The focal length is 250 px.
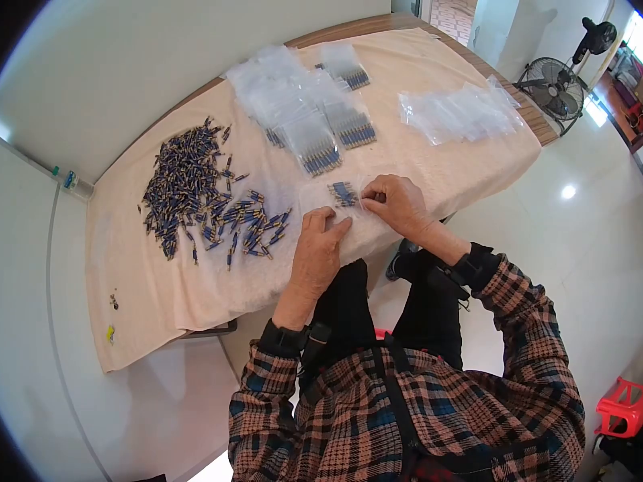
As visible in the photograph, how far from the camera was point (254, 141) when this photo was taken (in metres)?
0.484

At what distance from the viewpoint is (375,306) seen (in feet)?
3.550

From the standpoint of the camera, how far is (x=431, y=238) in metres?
0.314

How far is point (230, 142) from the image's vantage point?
50.0 centimetres

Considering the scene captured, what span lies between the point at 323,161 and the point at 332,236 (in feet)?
0.509

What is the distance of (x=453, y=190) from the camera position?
0.377 metres

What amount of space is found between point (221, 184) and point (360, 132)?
295 mm

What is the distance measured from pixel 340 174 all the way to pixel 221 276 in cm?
27.8

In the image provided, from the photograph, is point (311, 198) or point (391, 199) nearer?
point (391, 199)

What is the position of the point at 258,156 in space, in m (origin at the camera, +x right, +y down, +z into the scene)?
(-0.130, -0.171, 0.470)

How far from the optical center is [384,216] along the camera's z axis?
353 mm

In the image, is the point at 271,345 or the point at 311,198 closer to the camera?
the point at 271,345

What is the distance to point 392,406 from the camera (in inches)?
8.41

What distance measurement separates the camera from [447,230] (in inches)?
12.47

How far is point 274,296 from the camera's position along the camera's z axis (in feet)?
1.322

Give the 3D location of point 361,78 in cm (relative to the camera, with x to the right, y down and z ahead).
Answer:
(8.4, -37.2, 47.2)

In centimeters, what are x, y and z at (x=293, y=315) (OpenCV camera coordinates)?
(-4.1, 10.6, 34.2)

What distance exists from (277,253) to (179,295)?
0.215m

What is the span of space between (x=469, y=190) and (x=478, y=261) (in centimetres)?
16.5

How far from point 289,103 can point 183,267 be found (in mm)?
376
